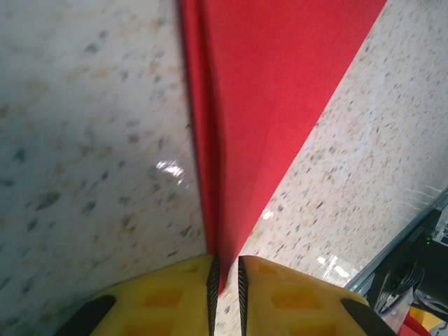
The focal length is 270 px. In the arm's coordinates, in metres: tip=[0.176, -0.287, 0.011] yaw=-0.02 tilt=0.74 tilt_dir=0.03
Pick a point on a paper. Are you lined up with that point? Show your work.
Paper: pixel (266, 105)
Going straight down, the gripper lands at: (222, 263)
Offset right in the picture ≈ 0.018 m
Offset up in the picture ≈ 0.052 m
Picture right, in the arm's axes = (cos(yaw), sin(yaw)) = (cos(-0.02), sin(-0.02)) = (1.000, -0.020)
Picture up, in the arm's axes = (-sin(yaw), cos(yaw)) = (0.020, 1.000)
Move = offset right × picture right + offset up × picture up = 0.018 × (1.000, -0.020) + 0.052 × (0.020, 1.000) = (0.019, 0.052) m
Goal = tip + move = (0.176, -0.287) + (0.019, 0.052) = (0.195, -0.235) m
Distance to move = √(0.019² + 0.052²) = 0.055 m
Lined up (within 0.02 m)? 0.055 ≥ 0.02, so no
